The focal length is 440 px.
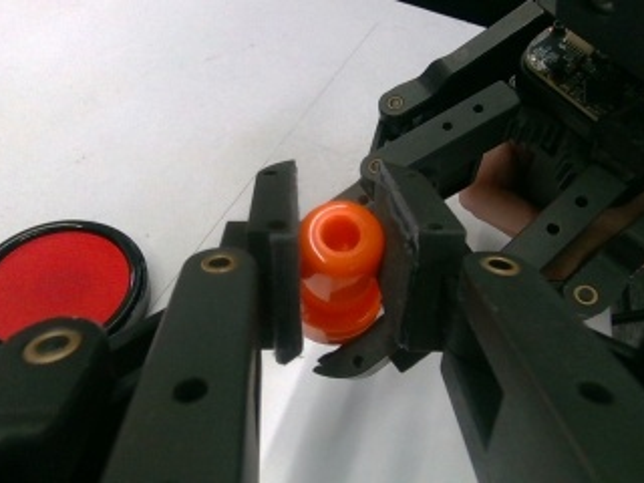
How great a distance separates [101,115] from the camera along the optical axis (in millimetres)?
255

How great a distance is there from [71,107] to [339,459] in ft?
0.800

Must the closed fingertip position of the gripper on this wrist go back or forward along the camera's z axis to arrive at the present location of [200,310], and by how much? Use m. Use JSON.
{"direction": "back", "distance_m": 0.044}

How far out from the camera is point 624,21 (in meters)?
0.106

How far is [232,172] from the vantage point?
24.4cm

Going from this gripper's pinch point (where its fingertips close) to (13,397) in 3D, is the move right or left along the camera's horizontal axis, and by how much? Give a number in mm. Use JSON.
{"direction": "left", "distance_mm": 37}

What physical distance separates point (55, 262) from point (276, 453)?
119 millimetres

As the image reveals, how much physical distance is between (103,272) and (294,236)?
0.131 metres

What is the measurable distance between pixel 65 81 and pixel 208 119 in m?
0.095

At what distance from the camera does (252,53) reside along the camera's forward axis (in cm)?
32.4

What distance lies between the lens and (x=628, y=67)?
0.113m

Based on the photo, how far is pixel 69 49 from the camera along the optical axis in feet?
0.953

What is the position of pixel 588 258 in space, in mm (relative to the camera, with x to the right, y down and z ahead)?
(68, 4, 114)

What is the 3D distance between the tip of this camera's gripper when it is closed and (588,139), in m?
0.076

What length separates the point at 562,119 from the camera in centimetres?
12.4

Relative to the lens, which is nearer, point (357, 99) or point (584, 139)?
point (584, 139)

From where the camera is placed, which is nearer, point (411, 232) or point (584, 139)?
point (411, 232)

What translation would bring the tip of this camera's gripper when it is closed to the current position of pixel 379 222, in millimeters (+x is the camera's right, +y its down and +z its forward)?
(13, 0, -4)

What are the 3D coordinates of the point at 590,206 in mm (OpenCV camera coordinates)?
(67, -9, 111)

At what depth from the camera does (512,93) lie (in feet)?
0.418

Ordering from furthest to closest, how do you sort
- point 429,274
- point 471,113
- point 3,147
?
point 3,147, point 471,113, point 429,274

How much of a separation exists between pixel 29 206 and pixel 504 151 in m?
0.217

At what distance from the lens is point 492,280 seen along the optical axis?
0.072 metres

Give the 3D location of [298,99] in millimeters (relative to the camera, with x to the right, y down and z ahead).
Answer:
(-16, -97, 298)

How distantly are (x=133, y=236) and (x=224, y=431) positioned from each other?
0.593 ft

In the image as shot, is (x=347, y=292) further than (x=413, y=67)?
No

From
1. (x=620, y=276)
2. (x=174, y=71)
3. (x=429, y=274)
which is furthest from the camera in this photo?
(x=174, y=71)
